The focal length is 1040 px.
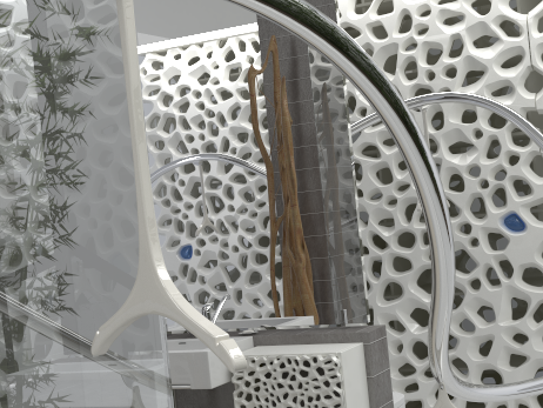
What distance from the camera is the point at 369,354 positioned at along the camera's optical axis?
13.8 feet

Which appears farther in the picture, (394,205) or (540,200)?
(394,205)

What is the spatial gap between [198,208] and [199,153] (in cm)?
25

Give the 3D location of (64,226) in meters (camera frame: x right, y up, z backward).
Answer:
(-0.50, -0.05, -2.48)

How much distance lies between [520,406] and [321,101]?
3.28m

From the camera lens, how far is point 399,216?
661 cm

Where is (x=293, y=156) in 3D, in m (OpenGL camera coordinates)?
(0.09, 0.20, -4.44)

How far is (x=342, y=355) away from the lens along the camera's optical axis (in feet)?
13.1

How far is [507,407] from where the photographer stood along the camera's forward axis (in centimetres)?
640

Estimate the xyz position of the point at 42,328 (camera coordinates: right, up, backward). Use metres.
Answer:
(-0.53, -0.29, -2.37)

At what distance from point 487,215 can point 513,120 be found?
3.65 feet

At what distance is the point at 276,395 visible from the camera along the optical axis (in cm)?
409

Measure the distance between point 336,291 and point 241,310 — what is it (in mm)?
466

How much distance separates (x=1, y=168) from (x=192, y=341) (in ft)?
7.58

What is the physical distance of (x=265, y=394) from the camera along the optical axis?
411cm

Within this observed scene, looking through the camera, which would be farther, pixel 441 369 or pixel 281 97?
pixel 281 97

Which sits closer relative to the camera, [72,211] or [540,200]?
[72,211]

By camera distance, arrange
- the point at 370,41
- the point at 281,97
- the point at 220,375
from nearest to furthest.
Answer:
the point at 220,375
the point at 281,97
the point at 370,41

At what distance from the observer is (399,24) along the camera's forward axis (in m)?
6.59

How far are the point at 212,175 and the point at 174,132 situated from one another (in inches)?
10.8

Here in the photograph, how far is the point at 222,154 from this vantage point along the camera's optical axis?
15.1 ft

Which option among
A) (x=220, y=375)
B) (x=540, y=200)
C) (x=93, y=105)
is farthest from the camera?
(x=540, y=200)

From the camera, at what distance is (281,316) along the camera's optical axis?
14.8ft
